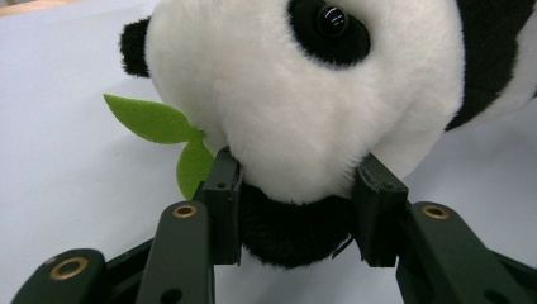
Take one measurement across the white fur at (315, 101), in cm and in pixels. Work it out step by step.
Actual size ~ 11.6 cm
Edge pixels: (165, 101), (460, 101)
Size in the image = 460 - 165 = 295 px
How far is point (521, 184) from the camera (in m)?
0.18
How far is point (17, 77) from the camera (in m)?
0.18
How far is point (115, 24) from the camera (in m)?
0.24
